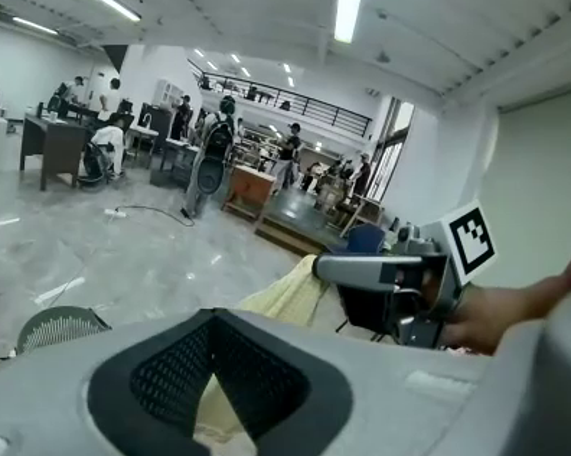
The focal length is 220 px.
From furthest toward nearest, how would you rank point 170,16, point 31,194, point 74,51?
point 74,51 → point 170,16 → point 31,194

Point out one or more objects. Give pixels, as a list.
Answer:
- cloth (218,414)

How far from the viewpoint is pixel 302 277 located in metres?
0.232

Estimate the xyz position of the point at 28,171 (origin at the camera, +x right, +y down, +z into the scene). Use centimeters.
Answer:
(-313.6, -65.1, 143.6)

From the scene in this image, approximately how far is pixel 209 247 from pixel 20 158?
2.683 metres

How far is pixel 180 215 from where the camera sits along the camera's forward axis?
250.3 centimetres

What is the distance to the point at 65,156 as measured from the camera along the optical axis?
1466 millimetres

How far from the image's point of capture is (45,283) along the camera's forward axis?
2.514ft

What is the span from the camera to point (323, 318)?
1962 millimetres

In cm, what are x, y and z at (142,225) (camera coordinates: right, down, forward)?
(-141.0, 0.5, 186.1)

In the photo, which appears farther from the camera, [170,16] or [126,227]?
[170,16]

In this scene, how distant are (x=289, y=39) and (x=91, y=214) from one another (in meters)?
3.539

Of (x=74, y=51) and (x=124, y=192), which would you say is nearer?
(x=124, y=192)

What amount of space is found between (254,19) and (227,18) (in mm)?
450

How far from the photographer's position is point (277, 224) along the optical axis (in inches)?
134.25

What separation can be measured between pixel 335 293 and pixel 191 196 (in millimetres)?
2025

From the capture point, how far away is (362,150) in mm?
5116

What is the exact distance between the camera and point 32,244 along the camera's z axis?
86.9cm
